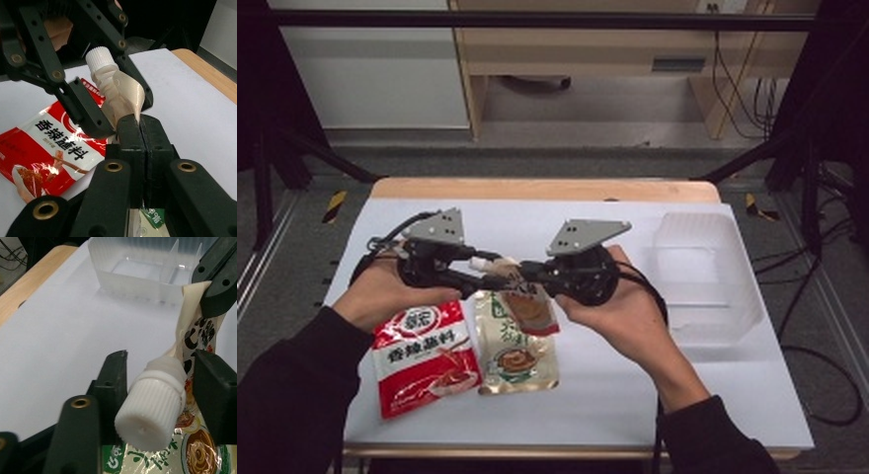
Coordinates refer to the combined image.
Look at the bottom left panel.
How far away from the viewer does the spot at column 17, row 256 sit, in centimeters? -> 161.3 cm
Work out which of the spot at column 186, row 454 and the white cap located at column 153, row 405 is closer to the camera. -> the white cap located at column 153, row 405
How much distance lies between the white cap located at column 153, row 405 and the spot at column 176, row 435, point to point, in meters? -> 0.198 m
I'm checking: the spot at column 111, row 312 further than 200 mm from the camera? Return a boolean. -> true
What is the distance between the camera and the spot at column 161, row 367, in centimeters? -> 8.7 cm
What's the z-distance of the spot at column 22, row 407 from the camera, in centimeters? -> 30.4 cm
